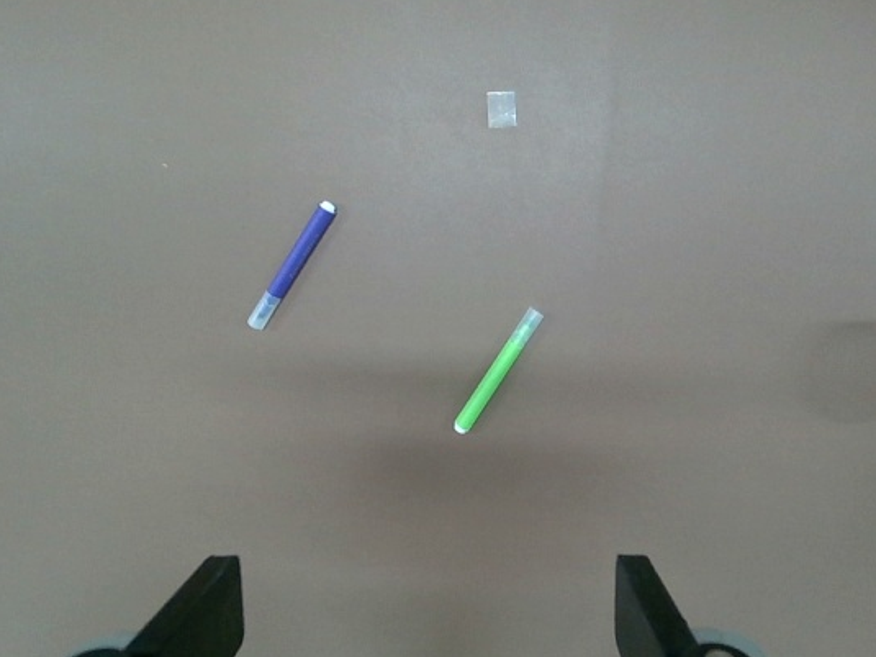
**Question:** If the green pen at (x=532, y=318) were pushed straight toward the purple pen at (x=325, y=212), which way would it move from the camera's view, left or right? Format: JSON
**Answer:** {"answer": "left"}

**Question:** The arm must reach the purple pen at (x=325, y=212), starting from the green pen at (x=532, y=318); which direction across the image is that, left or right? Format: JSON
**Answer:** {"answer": "left"}

